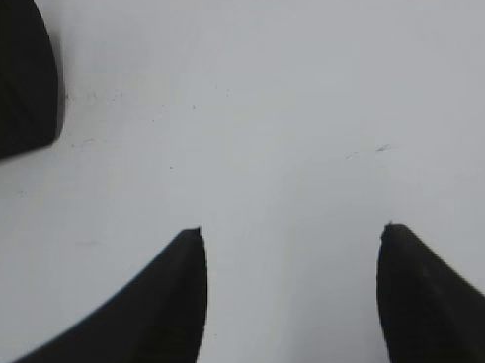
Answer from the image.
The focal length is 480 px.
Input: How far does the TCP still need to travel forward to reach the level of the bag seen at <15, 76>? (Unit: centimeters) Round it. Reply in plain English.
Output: Ignoring sideways offset, the bag seen at <15, 76> is ahead of the fingertips along the approach axis by 26 centimeters.
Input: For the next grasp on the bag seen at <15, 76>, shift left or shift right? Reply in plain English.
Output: The bag seen at <15, 76> lies to the gripper's left.
